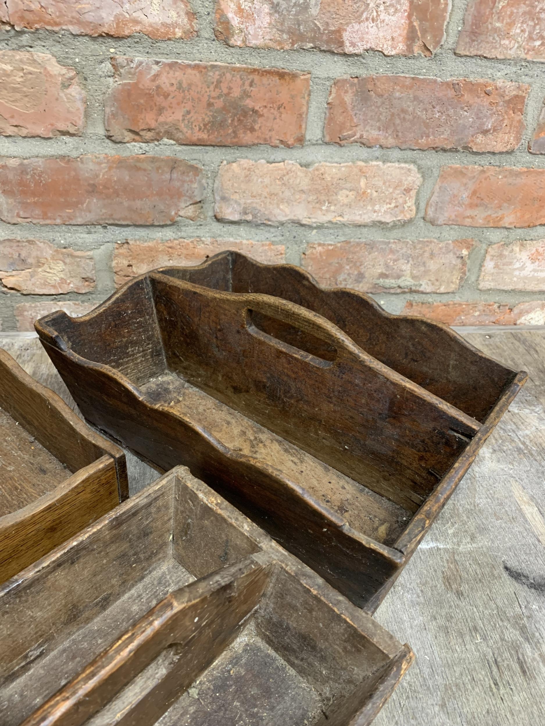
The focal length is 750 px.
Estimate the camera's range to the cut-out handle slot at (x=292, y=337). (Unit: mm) 751 mm
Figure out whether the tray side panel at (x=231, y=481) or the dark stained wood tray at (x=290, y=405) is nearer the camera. the tray side panel
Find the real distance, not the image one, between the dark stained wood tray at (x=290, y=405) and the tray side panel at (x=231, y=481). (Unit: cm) 15.4 cm
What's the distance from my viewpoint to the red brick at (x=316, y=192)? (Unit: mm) 764 mm
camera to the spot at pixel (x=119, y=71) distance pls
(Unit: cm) 67.9 cm
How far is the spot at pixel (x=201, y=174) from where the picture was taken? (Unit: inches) 29.2 in
